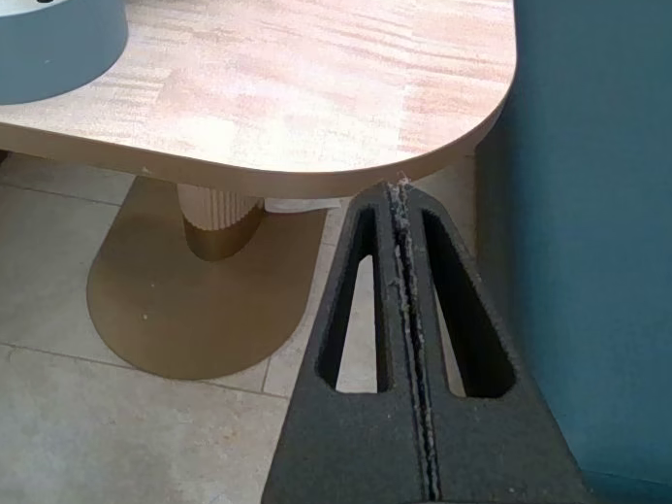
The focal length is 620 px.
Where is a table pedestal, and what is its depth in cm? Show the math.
Location: (193, 316)
Edge pixels: (93, 265), (305, 305)
Size in the image = √((305 − 93)² + (305 − 265)²) = 216 px
True size ≈ 39.5 cm
Distance from the camera = focal length × true size ÷ size in the image = 620 × 39.5 ÷ 216 = 113.4 cm
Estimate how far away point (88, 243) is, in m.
1.166
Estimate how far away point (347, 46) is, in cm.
37.2
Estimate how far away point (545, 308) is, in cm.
64.1
